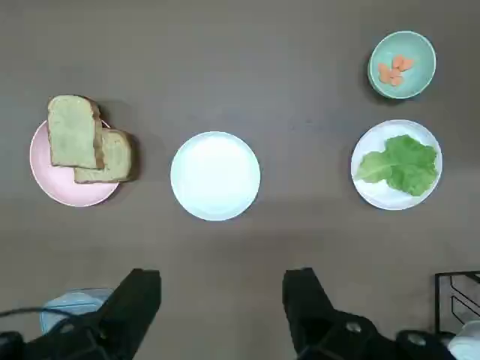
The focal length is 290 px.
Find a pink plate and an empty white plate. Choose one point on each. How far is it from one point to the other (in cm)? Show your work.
Pink plate: pixel (45, 181), depth ≈ 60.7 cm
Empty white plate: pixel (215, 176), depth ≈ 61.1 cm
Offset across the image ≈ 36.0 cm
Depth offset = 61.1 − 60.7 = 0.4 cm
Straight-line distance = √(offset across the image² + depth offset²) = √(36.0² + 0.4²) = 36.0 cm
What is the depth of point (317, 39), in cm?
57.8
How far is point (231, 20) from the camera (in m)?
0.58
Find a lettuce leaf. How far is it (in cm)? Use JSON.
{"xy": [401, 162], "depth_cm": 58.9}
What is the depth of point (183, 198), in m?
0.61
